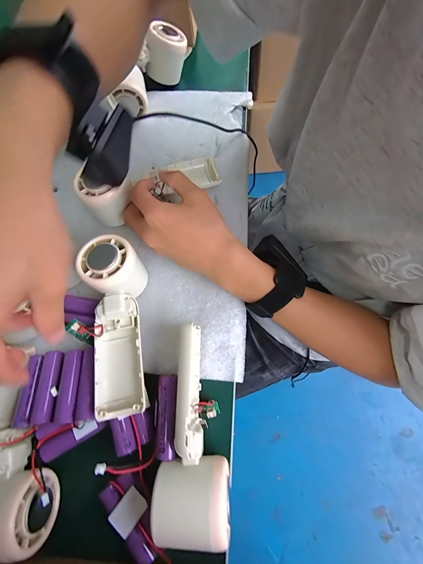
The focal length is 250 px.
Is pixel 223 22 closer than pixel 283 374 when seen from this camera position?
Yes

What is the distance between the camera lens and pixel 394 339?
246 mm

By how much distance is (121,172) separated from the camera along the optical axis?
0.647ft

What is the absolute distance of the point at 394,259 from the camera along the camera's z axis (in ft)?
0.690

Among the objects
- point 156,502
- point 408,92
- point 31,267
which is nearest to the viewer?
point 31,267

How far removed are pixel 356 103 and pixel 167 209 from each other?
17.7 cm

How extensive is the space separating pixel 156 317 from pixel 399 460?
1009 mm

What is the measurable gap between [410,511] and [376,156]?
1.080 m

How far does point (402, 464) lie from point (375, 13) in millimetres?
1112

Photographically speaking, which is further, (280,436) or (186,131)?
(280,436)

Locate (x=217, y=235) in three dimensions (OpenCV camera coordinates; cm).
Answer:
(0.6, -4.5, 24.4)

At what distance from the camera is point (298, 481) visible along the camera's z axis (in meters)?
0.839

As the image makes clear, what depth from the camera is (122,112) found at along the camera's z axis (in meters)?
0.207

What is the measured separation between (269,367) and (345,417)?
65.9cm

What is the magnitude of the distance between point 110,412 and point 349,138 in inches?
12.10

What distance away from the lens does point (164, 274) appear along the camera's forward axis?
11.50 inches

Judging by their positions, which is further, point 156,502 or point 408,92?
point 156,502

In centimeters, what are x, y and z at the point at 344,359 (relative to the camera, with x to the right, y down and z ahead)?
(14.0, 8.2, 26.7)

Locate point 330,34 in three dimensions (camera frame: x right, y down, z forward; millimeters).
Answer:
(106, -221, 226)

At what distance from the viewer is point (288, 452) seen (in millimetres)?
861

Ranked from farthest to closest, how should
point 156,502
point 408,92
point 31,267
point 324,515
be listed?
point 324,515, point 156,502, point 408,92, point 31,267

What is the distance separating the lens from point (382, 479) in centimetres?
80.8

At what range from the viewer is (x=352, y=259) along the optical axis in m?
0.253
